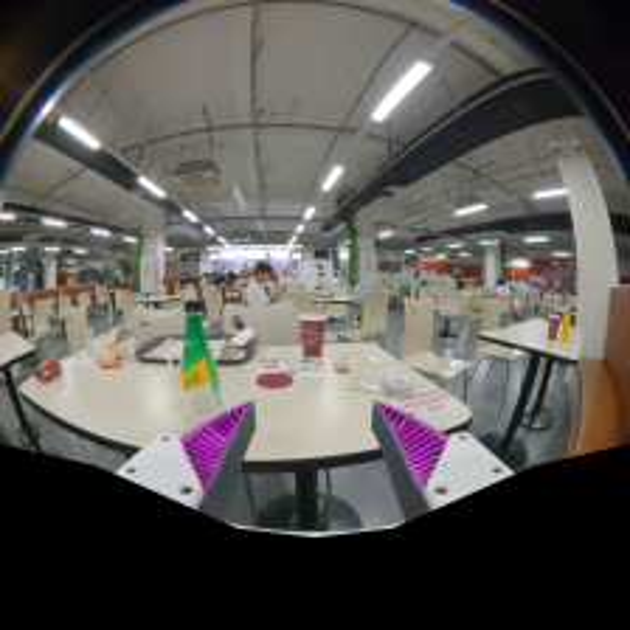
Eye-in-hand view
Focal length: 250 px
Camera-wise, the dark red cup near (313,333) or the green bottle near (198,350), which is closer?
the green bottle
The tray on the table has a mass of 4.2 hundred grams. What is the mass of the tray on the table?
The tray has a mass of 4.2 hundred grams.
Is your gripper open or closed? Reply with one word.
Open
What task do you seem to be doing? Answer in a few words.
Possibly clearing a cafeteria table.
Along the viewing direction, how far away is the flat red disc near (277,378) (cm)?
approximately 59.5 cm
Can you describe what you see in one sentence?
I see a light-coloured table in a large cafeteria with a bottle, a cup, a tray and some wrappers on it, and rows of tables and chairs behind.
